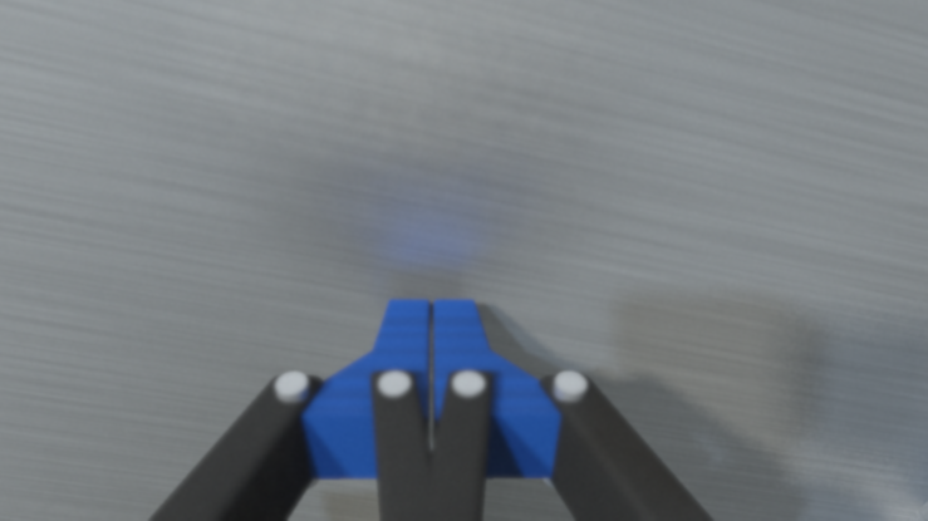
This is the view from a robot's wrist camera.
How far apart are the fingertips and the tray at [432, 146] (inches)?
1.4 in
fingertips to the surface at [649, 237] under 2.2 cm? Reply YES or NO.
NO
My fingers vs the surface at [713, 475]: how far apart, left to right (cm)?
right by 6.8 cm
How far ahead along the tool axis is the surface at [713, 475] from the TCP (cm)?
0.7 cm
